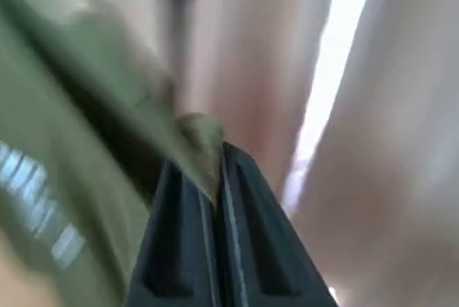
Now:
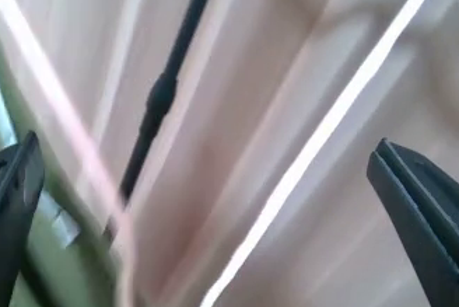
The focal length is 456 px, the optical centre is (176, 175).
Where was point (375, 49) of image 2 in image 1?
out of view
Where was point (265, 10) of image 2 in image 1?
out of view
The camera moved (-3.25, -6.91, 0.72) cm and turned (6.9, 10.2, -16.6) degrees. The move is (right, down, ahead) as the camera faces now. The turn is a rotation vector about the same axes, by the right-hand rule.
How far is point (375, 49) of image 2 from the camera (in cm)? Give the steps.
Same point in image 1: out of view, so can't triangulate
Estimated depth ≈ 53.3 cm
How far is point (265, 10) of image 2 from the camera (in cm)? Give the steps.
Same point in image 1: out of view, so can't triangulate
Estimated depth ≈ 61.4 cm
